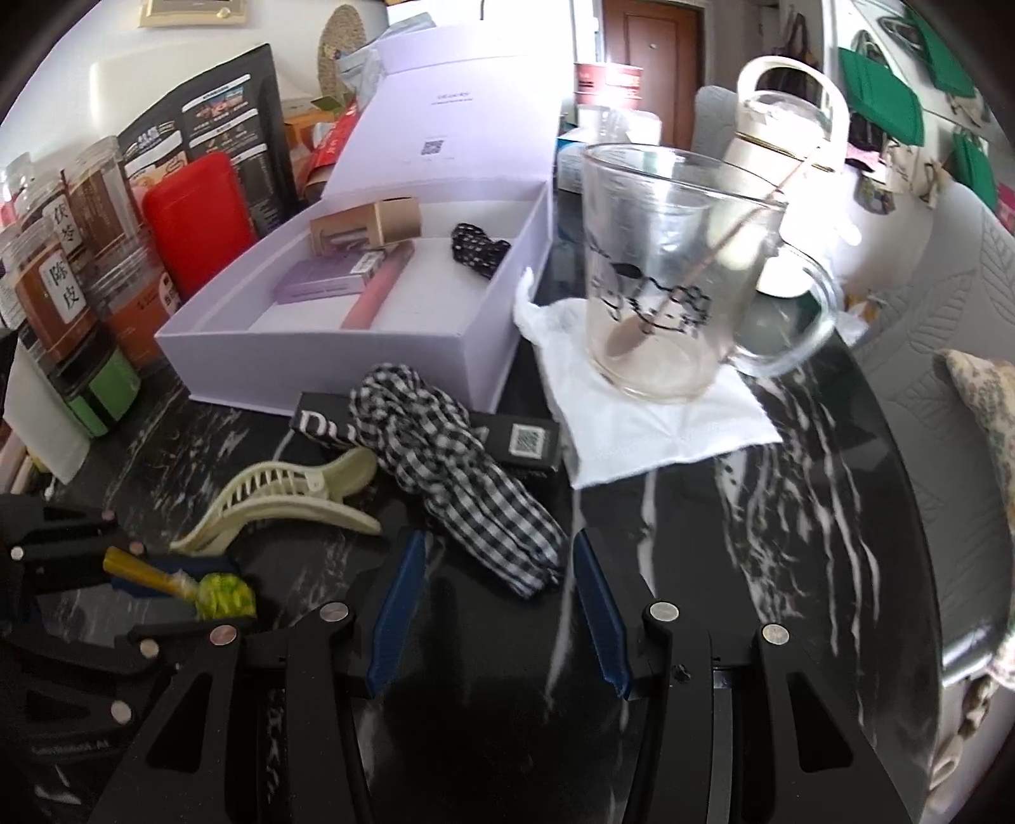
the black-and-white checked scrunchie at (420,438) depth from viewpoint: 12.5 centimetres.
the lavender box depth from viewpoint: 27.9 centimetres.
the red container at (198,215) depth from viewpoint: 22.6 centimetres.
the white napkin depth from viewpoint: 16.6 centimetres.
required jaw opening for the black-and-white checked scrunchie at (420,438): 2.7 centimetres.
the black-and-white checked scrunchie at (420,438) len: 9.6 centimetres.
